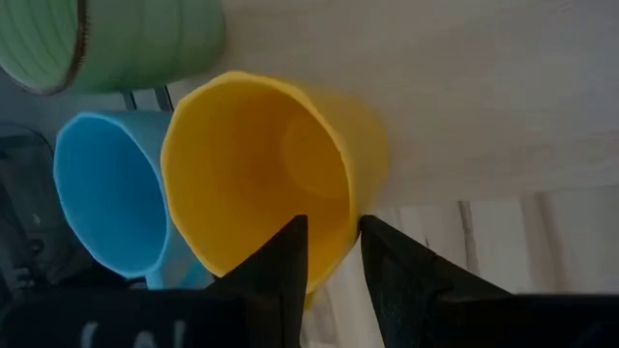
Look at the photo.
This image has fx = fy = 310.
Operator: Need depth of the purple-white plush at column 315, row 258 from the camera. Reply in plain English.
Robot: I'd need a view that shows the purple-white plush, and this one doesn't.
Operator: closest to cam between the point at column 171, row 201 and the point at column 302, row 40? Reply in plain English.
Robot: It's the point at column 171, row 201.
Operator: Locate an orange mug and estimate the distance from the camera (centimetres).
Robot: column 261, row 165, 16.4 centimetres
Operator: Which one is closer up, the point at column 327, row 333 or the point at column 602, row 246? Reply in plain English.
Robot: The point at column 602, row 246 is nearer the lens.
